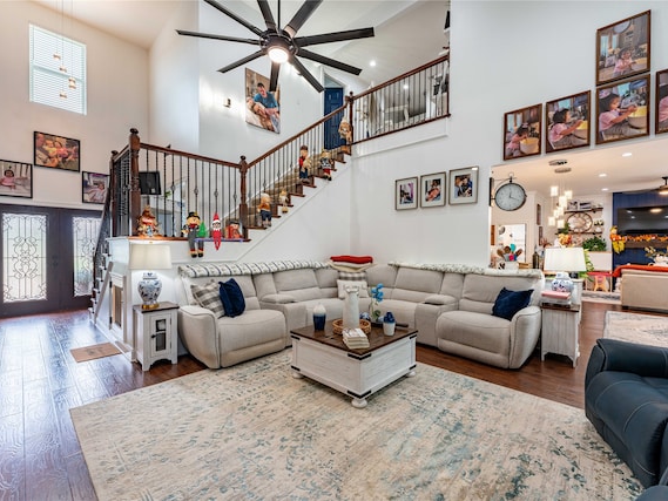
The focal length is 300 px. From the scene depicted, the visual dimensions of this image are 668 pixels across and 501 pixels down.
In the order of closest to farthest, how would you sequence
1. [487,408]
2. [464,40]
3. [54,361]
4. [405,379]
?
1. [487,408]
2. [405,379]
3. [54,361]
4. [464,40]

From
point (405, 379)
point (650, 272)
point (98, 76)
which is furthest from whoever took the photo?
point (98, 76)

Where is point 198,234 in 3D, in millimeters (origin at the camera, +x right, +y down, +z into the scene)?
(-1759, -215, 4112)

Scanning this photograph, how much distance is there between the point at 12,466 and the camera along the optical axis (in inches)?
75.3

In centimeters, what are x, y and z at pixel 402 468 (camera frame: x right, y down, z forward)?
(40, 128, 176)

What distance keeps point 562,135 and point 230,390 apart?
4.84 meters

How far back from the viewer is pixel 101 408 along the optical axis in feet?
8.33

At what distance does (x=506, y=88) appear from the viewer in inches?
165

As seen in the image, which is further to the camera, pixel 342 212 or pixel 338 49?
pixel 338 49

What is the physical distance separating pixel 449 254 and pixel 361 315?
7.71 ft

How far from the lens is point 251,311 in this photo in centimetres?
377

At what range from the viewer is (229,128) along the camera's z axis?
20.6 ft

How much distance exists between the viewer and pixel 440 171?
16.0 feet

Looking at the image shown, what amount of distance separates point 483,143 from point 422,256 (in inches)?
78.4

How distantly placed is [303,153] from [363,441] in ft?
15.9

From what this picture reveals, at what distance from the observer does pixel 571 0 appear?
3665 millimetres

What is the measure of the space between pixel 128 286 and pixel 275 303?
167 centimetres

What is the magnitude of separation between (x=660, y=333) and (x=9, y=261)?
35.7 feet

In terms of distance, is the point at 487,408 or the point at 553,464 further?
the point at 487,408

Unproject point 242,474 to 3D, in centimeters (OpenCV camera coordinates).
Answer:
(-52, 128, 177)

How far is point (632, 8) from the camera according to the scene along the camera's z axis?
3.28 metres

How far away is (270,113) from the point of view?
273 inches

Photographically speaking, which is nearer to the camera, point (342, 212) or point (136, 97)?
point (342, 212)
